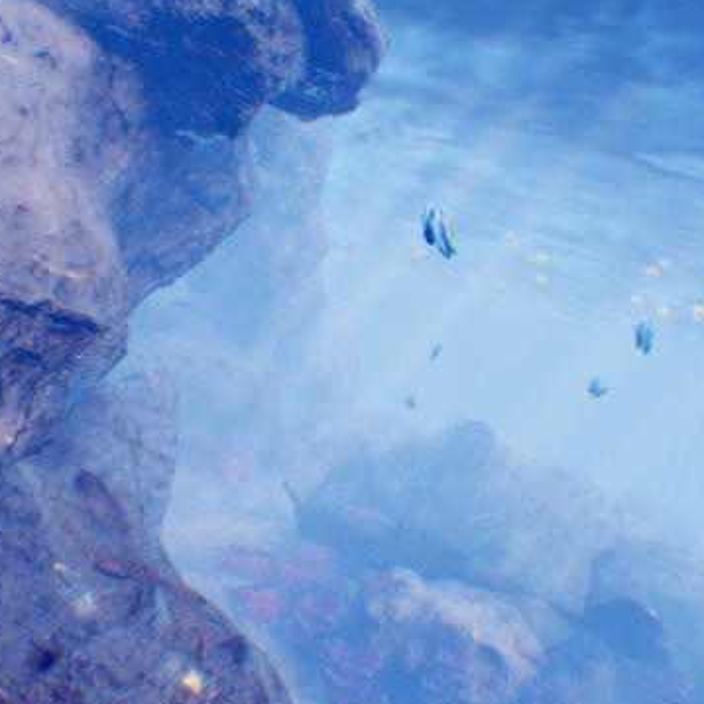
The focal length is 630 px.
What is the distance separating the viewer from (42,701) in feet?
16.9

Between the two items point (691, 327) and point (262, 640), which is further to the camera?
point (691, 327)

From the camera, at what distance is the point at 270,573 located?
655 inches

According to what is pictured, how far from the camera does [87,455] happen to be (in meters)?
7.76

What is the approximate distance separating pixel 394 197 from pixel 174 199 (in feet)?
71.5

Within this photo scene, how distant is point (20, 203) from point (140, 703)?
480cm

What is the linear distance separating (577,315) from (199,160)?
1767 inches

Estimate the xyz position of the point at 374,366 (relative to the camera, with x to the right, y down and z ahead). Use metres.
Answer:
(2.74, 1.27, 65.01)

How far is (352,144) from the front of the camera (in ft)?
82.2

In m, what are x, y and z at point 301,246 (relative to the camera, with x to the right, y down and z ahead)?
(-1.80, -4.23, 25.01)

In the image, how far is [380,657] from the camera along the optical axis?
13985 mm

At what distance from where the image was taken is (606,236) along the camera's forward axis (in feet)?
80.9

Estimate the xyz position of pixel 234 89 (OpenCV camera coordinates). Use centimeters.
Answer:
(-152, -357, 857)

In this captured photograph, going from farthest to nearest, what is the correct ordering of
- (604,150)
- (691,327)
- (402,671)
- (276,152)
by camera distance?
(691,327) > (276,152) > (604,150) > (402,671)

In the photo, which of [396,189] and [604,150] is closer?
[604,150]

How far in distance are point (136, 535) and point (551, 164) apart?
1666 centimetres

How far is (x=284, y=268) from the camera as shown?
2481 cm

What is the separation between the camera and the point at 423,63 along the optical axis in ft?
51.0

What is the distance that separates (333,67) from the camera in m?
8.92

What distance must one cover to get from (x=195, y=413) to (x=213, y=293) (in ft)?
19.2

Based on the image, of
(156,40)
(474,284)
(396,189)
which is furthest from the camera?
(474,284)

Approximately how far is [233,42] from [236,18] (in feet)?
1.07

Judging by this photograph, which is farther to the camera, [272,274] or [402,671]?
[272,274]
